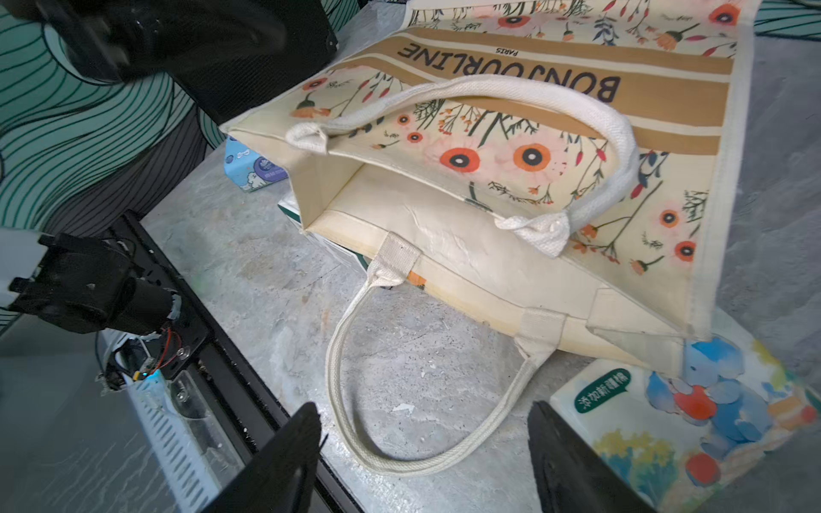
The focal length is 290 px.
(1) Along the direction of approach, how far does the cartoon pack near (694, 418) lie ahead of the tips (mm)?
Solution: Estimated 67mm.
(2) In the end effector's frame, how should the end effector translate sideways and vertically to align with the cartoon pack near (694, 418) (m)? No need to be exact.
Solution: You'd move 0.19m right and 0.09m down.
